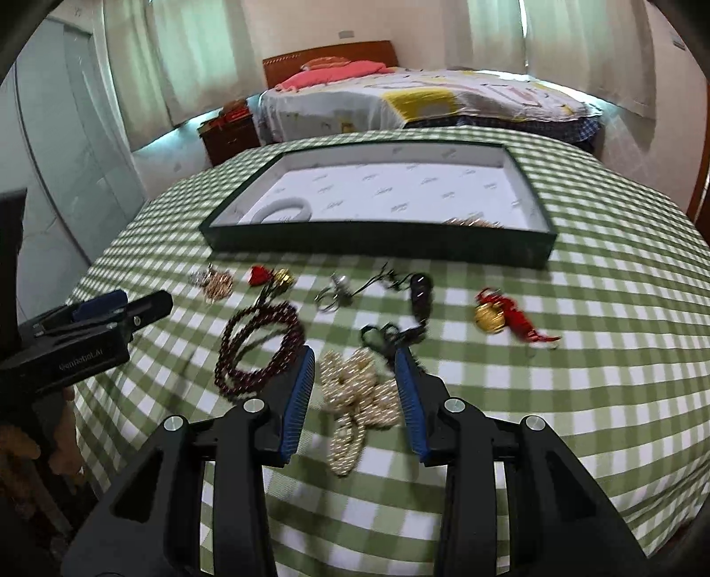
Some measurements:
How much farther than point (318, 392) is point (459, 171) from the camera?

Roughly 16.4 cm.

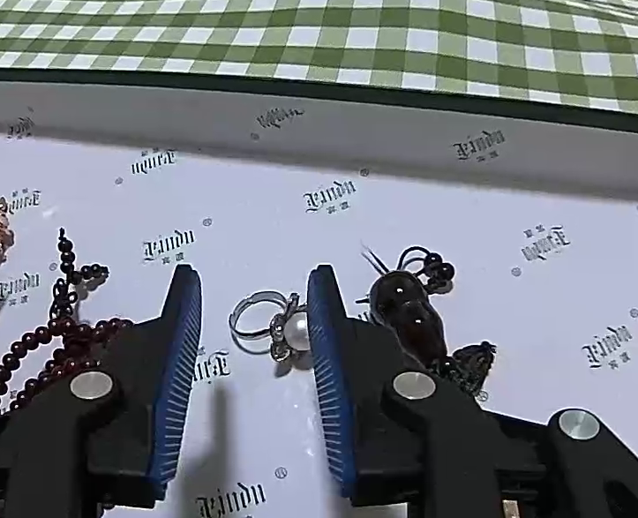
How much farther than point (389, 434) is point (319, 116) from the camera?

Roughly 11.1 cm.

